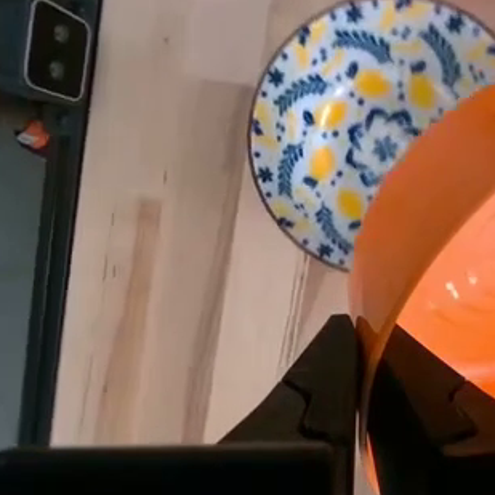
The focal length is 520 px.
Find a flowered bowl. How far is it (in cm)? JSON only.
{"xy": [378, 66], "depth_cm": 25.5}
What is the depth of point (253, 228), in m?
0.292
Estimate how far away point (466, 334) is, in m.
0.142
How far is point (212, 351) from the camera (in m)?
0.301
